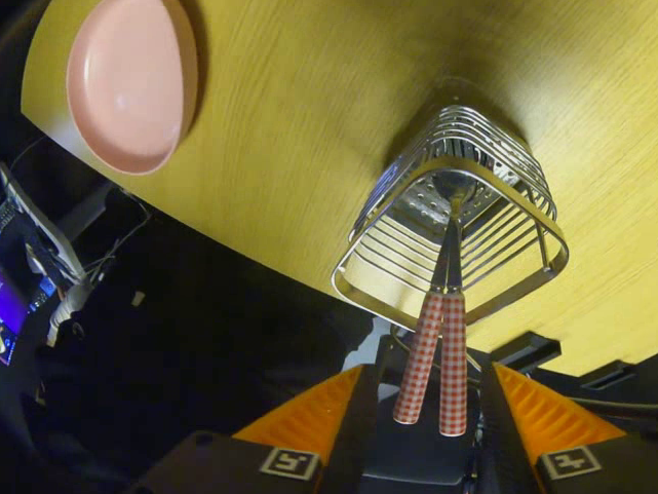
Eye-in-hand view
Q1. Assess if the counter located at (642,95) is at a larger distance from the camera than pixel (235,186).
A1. No

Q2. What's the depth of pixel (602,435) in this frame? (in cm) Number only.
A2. 5.8

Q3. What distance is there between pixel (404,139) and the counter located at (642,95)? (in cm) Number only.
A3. 15.4

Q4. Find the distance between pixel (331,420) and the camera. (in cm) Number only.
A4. 9.7

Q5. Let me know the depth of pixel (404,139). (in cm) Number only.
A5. 20.1

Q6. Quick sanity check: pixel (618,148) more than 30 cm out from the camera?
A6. No

